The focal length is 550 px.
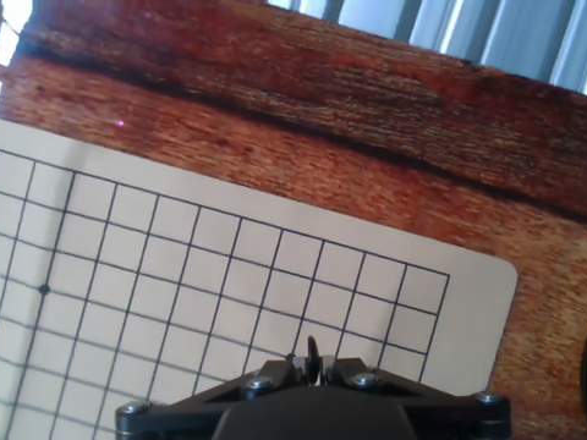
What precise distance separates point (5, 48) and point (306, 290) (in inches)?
8.38

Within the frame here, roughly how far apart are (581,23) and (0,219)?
1.098 feet

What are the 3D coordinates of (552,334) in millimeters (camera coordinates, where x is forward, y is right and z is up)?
(296, 141, -62)

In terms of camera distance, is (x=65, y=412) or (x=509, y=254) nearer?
(x=509, y=254)

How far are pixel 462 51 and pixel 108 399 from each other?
27.4 cm

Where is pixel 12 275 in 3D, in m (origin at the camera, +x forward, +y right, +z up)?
(0.318, -0.156, -0.031)

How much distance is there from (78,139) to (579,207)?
0.905 feet

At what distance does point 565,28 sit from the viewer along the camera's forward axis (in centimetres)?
29.0

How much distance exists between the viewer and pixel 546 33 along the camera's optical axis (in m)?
0.291

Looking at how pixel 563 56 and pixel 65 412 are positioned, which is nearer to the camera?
pixel 563 56

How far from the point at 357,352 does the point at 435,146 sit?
4.77 inches

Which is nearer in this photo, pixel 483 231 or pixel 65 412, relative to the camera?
pixel 483 231

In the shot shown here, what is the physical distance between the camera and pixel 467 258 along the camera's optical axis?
297 mm

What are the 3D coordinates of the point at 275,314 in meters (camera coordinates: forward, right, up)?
(0.307, -0.010, -0.052)

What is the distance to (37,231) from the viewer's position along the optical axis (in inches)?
12.44

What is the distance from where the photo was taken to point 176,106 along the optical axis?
30.8 cm

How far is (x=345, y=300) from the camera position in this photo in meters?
0.304

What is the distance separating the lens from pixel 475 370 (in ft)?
0.982

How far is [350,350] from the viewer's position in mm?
304

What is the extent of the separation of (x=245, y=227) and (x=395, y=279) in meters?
0.088

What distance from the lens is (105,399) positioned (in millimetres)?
317
